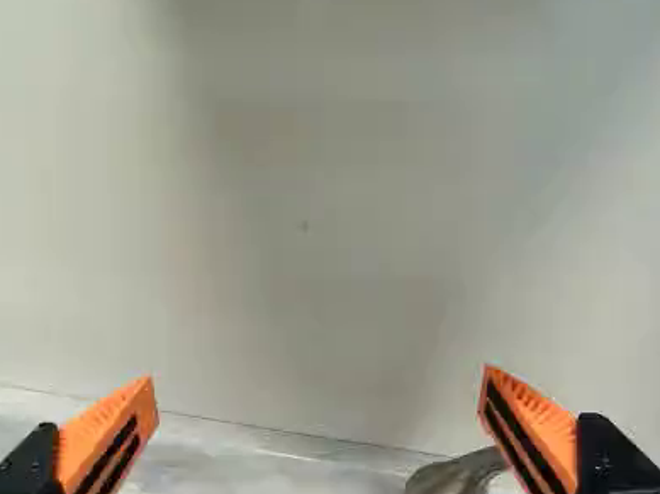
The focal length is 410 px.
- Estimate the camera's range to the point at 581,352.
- About 284 millimeters.
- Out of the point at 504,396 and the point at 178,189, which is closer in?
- The nearer one is the point at 504,396.
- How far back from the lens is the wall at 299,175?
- Somewhere near 261 millimeters.
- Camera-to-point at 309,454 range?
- 342 millimeters.
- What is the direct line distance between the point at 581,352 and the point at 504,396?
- That's roughly 173 millimeters.
